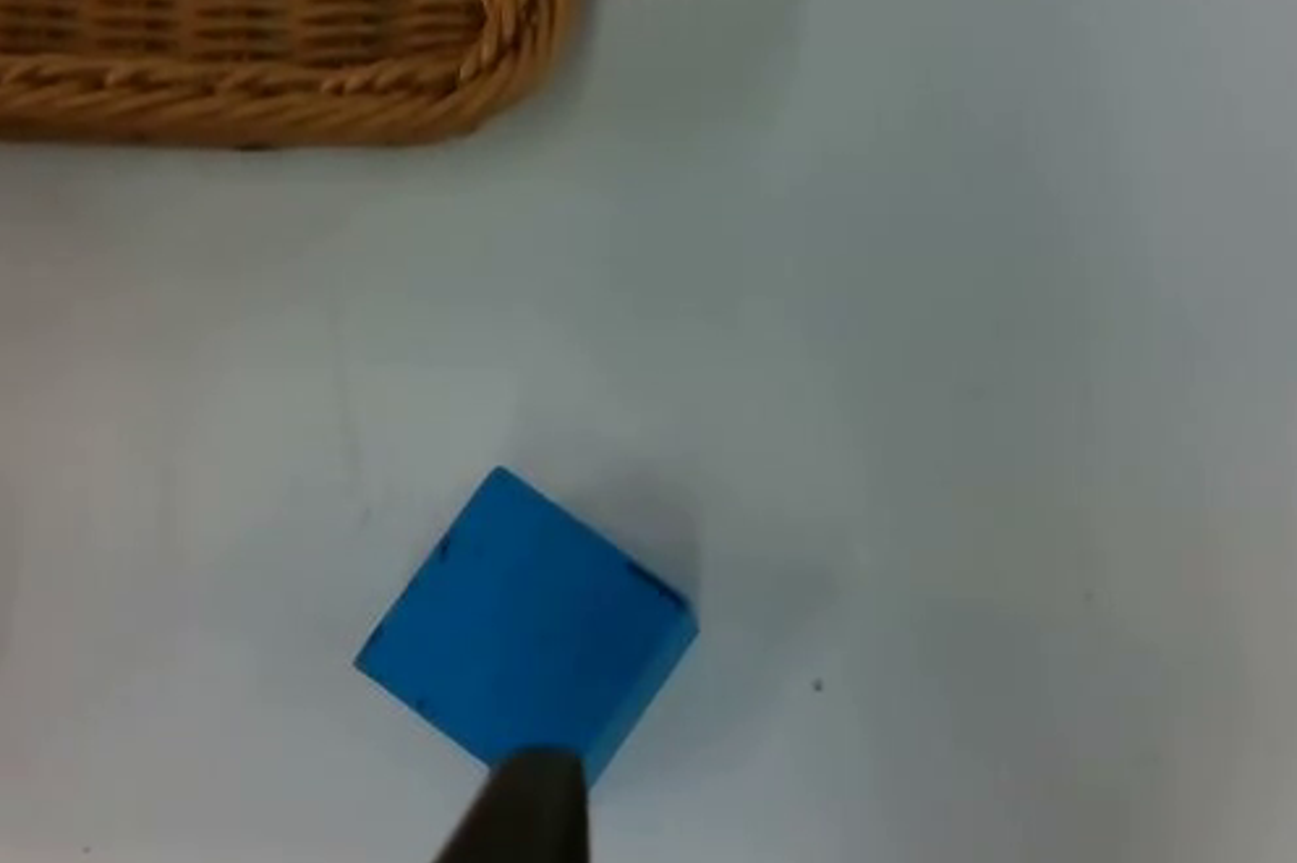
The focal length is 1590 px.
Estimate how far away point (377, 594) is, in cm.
37.2
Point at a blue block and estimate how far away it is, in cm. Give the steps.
Pixel: (529, 636)
Opposite edges: (425, 565), (637, 717)
Size in the image = √((637 − 425)² + (717 − 565)²) = 261 px
Real size ≈ 5.5 cm
Distance = focal length × real size ÷ size in the image = 1590 × 5.5 ÷ 261 = 33.5 cm
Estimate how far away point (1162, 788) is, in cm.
34.7
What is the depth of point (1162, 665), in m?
0.354
